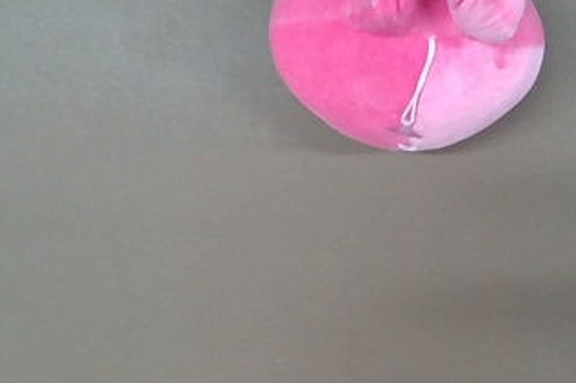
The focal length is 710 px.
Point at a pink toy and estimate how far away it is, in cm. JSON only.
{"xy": [404, 26], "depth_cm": 42.1}
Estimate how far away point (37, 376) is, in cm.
63.4
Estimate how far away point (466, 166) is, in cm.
58.6
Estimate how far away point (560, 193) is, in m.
0.589
